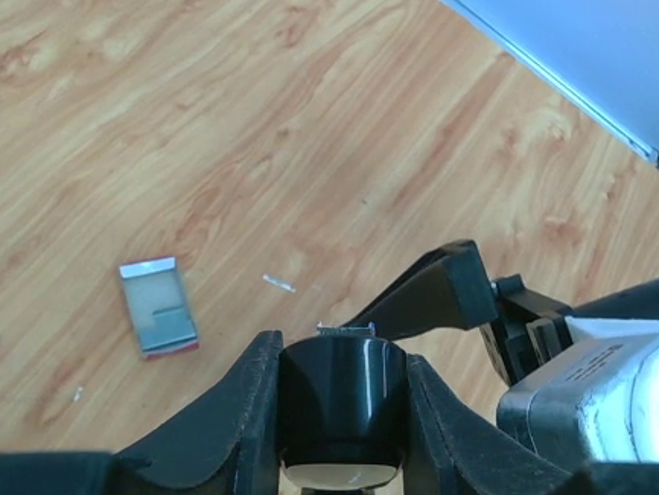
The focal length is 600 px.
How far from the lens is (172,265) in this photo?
42.6 cm

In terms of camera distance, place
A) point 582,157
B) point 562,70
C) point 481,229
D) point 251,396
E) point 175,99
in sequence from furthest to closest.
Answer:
point 562,70, point 582,157, point 481,229, point 175,99, point 251,396

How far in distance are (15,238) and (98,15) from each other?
207 mm

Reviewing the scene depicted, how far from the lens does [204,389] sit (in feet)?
1.32

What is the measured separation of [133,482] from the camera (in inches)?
1.56

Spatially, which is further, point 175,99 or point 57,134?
point 175,99

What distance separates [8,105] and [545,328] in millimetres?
423

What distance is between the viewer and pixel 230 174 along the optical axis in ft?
1.57

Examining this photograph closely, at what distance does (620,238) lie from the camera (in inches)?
22.77

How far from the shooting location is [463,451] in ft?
0.27

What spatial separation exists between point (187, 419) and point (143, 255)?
1.169 ft

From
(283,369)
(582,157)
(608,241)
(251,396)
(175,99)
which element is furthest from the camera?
(582,157)

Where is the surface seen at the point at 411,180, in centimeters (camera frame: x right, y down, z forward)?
(7.3, -5.9, 53.0)

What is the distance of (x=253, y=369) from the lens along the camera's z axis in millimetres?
114

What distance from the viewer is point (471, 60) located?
24.31 inches

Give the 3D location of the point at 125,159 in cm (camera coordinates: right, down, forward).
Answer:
(-15.3, -6.6, 45.7)

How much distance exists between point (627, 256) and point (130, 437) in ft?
1.56

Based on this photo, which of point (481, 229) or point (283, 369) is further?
point (481, 229)

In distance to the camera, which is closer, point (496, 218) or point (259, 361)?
point (259, 361)

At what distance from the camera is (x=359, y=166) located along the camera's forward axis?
1.702ft

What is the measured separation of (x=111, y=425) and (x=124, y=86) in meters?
0.26

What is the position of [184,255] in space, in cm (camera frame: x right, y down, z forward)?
(-10.5, 0.6, 43.9)

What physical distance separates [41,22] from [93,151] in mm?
122
